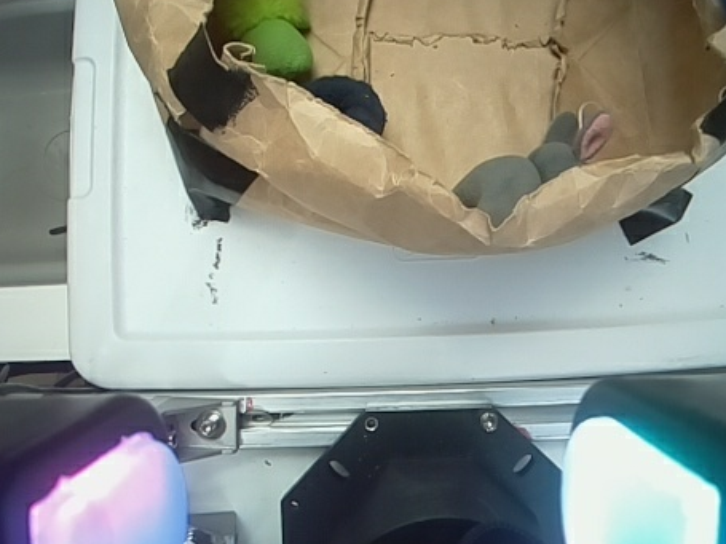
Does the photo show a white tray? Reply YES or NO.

YES.

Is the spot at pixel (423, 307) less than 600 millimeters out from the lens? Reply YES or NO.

YES.

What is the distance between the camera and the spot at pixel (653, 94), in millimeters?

282 millimeters.

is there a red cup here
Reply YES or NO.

NO.

